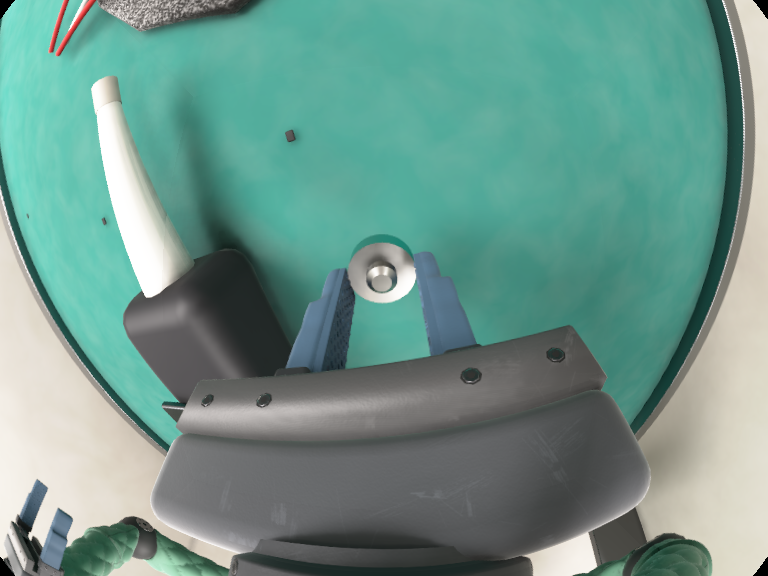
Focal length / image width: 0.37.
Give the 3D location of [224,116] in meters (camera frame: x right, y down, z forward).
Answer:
(-0.116, -0.125, 0.156)

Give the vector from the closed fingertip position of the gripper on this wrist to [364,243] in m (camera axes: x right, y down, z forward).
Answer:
(-0.010, -0.017, -0.009)

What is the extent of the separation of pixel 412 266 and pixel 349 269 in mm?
33

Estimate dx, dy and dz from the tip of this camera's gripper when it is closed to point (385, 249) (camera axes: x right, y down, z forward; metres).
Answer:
(0.001, -0.013, -0.012)

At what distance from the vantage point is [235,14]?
11.3 centimetres

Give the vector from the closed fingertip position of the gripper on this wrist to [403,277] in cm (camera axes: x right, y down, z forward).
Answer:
(1.1, 0.1, -0.4)

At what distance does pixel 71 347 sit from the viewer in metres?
0.284

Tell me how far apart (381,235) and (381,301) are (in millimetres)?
37

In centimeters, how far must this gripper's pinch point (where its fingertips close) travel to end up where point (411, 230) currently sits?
6.5

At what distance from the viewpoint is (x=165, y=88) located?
0.136 meters

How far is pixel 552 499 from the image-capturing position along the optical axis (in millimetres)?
30

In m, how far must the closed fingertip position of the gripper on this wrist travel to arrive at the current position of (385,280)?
0.013

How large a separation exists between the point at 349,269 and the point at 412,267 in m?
0.033

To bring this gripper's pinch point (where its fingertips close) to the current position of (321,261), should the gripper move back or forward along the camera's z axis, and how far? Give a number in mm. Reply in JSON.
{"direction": "forward", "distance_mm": 65}

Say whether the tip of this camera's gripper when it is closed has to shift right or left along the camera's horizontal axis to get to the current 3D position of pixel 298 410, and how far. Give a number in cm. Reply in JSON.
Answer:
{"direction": "left", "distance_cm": 1.9}

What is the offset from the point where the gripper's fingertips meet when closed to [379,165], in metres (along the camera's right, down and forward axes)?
(-0.003, -0.077, 0.027)

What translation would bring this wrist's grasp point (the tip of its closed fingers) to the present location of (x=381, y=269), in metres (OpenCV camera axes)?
(-0.001, -0.003, -0.014)

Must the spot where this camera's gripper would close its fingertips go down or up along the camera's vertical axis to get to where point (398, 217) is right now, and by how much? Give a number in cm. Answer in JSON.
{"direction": "up", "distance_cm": 4.4}

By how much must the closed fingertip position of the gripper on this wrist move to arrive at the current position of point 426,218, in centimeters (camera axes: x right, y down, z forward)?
(3.1, -4.4, 4.6)

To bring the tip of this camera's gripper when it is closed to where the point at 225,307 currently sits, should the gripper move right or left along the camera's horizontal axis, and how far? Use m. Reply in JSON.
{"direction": "left", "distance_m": 0.101}
